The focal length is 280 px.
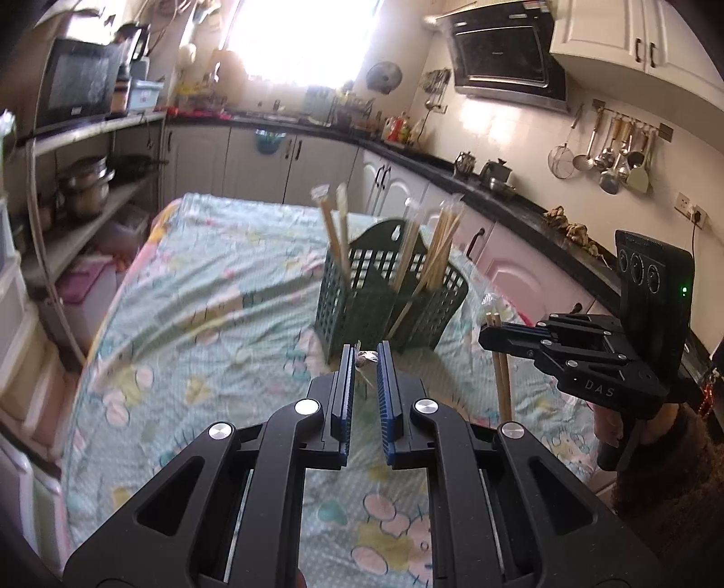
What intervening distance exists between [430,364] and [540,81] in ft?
4.63

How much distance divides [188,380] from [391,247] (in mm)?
290

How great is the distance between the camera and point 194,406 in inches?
8.81

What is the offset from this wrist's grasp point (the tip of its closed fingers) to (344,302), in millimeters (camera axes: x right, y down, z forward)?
(-17, -21, 153)

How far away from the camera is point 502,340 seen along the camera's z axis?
0.17 m

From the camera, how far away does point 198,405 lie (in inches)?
8.91

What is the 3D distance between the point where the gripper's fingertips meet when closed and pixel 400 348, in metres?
0.26

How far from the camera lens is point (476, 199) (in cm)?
80.2

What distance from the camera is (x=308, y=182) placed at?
167.1cm

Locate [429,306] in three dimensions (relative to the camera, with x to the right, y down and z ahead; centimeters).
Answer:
(8.5, 2.3, 34.2)

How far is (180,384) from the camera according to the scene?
0.776 feet

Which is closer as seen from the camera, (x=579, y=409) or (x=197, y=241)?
(x=579, y=409)

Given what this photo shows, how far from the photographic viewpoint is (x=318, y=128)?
5.228 ft

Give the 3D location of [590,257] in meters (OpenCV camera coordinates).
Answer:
(0.764, -0.105, 0.694)

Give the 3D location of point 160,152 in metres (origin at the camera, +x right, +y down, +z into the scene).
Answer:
(-1.157, -0.785, 1.153)

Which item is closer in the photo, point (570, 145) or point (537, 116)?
point (570, 145)

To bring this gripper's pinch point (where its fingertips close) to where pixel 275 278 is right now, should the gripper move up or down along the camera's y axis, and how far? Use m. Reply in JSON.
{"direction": "up", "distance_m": 0.051}

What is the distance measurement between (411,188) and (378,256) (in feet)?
3.00

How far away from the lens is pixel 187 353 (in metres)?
0.27

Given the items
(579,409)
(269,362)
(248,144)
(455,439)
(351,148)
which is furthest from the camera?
(351,148)

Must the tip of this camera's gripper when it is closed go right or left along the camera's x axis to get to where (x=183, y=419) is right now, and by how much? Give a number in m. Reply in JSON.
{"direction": "left", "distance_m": 0.171}

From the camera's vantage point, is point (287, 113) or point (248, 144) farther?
point (287, 113)

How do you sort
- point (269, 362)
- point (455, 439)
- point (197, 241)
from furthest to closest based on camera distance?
point (197, 241) > point (269, 362) > point (455, 439)

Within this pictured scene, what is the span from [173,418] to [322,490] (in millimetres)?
157

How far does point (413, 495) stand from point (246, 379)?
0.21 metres

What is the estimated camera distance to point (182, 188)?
1372mm

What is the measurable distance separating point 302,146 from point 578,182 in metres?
1.51
